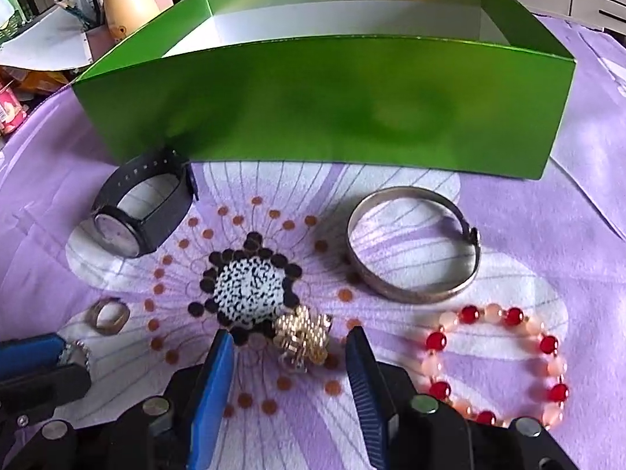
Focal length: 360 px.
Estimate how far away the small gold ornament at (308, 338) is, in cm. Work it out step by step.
Real span ≈ 2.1 cm
Edge pixels: (274, 334), (329, 341)
Span in the image = sqrt((329 - 274)^2 + (341 - 334)^2) = 55 px
Depth = focal length * real span / span in the image = 360 * 2.1 / 55 = 13.7 cm
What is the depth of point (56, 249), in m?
0.193
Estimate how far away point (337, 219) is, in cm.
16.8
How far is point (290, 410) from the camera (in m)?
0.119
